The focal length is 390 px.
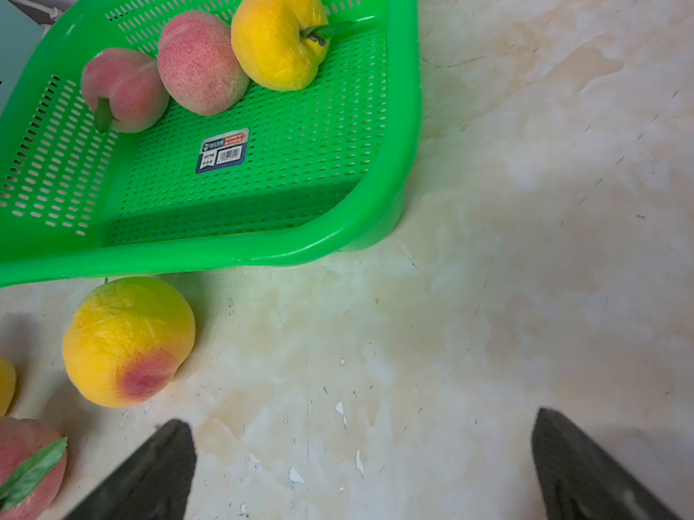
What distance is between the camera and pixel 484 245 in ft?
0.752

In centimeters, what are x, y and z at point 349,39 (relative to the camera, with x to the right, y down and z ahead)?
(0.2, -18.1, 32.5)

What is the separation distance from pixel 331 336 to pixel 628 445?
0.531 feet

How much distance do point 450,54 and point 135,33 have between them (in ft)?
0.997

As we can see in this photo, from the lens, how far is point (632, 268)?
0.634ft

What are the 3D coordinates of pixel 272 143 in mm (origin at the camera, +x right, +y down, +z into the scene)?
(-63, -94, 328)

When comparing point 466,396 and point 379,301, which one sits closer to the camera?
point 466,396

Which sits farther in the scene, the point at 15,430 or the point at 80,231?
the point at 80,231

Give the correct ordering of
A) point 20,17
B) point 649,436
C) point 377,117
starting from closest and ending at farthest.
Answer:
point 649,436 < point 377,117 < point 20,17

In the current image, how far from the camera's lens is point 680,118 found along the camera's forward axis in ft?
0.656

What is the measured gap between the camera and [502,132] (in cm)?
24.3

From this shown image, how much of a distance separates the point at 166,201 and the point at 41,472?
0.664ft

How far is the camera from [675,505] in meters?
0.169

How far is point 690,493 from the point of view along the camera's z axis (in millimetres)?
168

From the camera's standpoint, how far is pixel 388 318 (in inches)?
9.63

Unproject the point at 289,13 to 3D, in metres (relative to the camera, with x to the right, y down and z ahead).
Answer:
(-0.043, -0.174, 0.279)

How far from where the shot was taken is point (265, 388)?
27.0 cm

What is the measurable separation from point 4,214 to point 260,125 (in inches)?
8.40

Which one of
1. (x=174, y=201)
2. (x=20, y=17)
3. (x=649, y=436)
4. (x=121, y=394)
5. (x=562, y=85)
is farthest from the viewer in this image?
(x=20, y=17)

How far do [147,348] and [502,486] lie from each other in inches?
8.48

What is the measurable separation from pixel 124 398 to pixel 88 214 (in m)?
0.194

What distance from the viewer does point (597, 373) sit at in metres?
0.191

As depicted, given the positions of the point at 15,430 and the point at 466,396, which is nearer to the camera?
the point at 466,396
